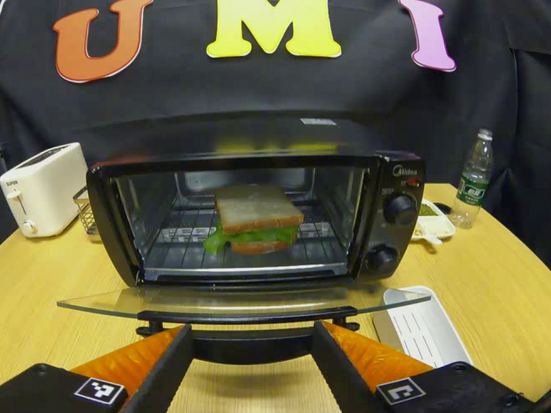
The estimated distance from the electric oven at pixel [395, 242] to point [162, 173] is 0.246 meters.
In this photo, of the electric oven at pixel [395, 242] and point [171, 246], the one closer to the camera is the electric oven at pixel [395, 242].
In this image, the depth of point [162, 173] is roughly 0.215 meters.
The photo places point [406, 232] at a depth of 0.264 meters.
